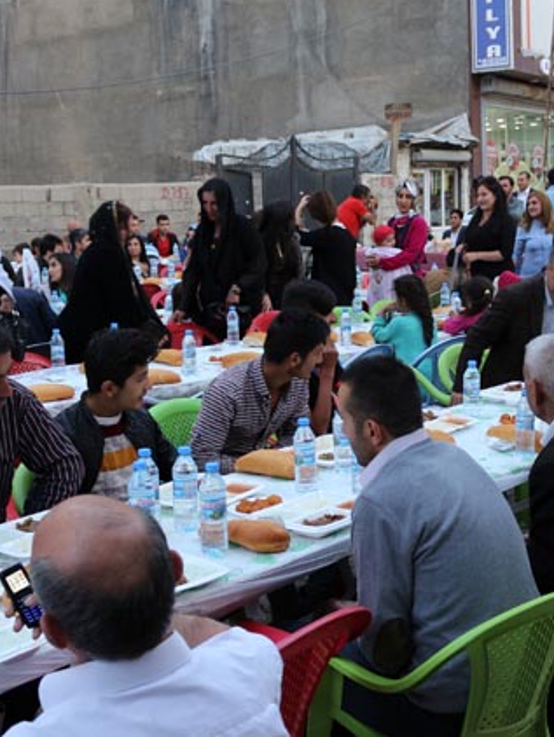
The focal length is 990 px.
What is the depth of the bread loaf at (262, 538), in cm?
316.4
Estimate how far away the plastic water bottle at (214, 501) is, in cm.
320.5
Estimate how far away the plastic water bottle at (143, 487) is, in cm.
358.6
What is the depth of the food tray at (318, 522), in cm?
332.7
